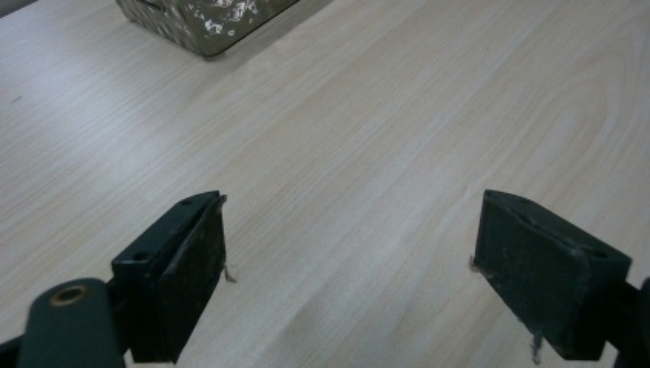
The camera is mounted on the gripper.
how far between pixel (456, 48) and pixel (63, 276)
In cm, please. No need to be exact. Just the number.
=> 25
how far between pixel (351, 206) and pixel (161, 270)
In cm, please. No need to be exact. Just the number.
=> 10
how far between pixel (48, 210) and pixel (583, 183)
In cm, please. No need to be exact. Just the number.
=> 27
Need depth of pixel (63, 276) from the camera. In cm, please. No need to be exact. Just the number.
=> 16
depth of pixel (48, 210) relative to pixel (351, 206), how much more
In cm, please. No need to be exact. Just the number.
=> 3
